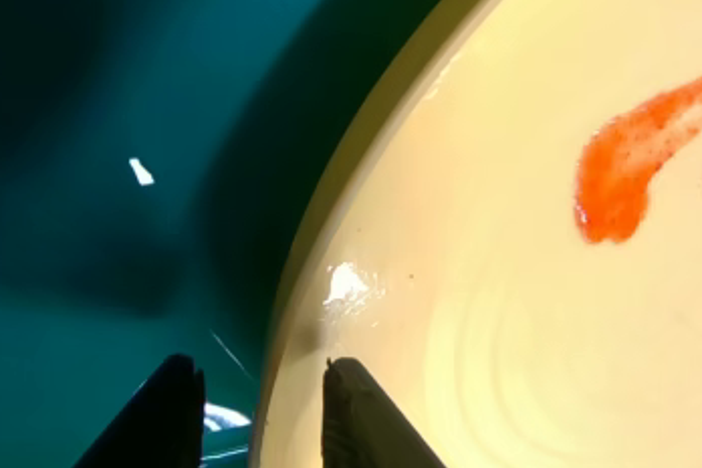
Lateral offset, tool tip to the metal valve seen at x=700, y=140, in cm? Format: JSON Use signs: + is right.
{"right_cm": null}
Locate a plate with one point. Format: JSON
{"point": [624, 356]}
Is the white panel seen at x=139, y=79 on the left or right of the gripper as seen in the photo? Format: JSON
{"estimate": null}
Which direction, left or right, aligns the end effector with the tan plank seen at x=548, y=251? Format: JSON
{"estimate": null}
